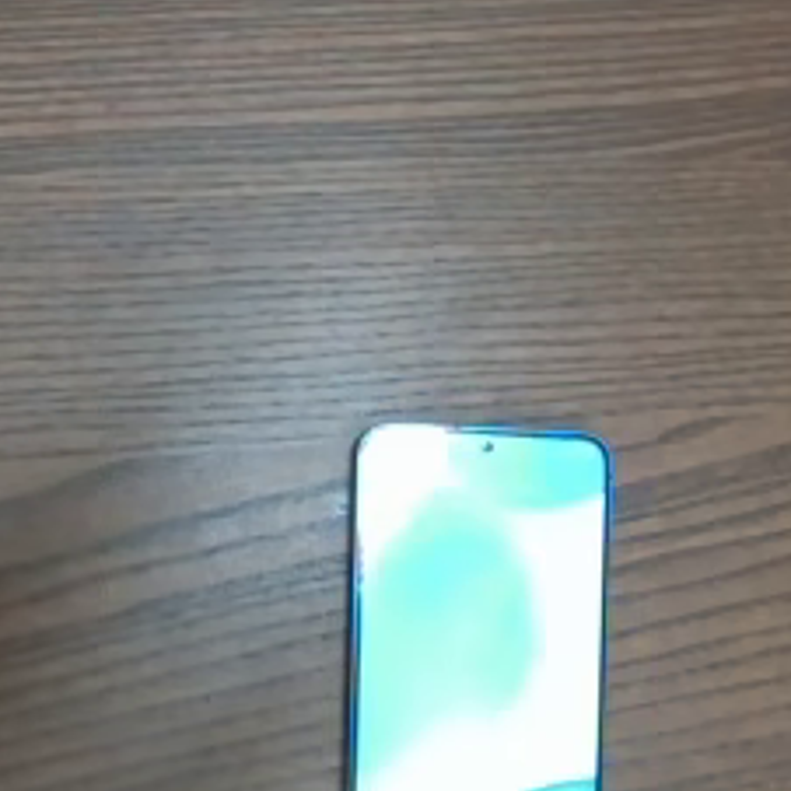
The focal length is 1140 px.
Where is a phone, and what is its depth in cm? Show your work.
Position in the image: (481, 502)
Edges: (352, 698), (601, 704)
Apparent size = √((601 − 352)² + (704 − 698)²) = 249 px
Physical size ≈ 7.3 cm
Depth = focal length × physical size ÷ apparent size = 1140 × 7.3 ÷ 249 = 33.4 cm
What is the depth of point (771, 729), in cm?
35.1
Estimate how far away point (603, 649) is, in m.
0.335
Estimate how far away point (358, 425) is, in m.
0.331
